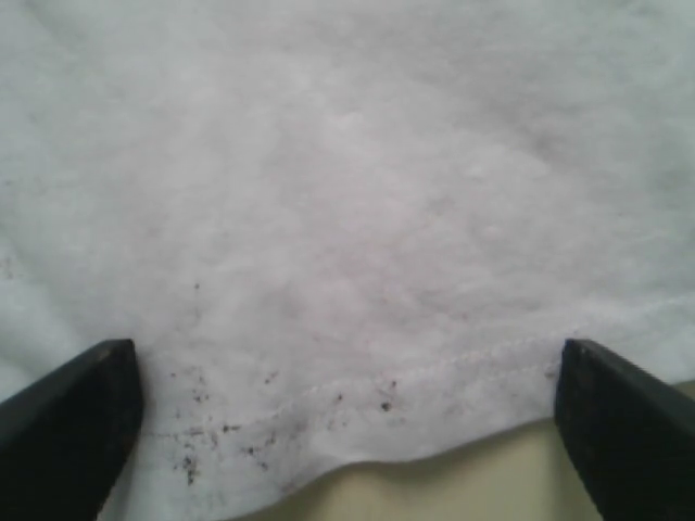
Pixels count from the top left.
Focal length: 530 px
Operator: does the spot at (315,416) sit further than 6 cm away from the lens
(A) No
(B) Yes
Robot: B
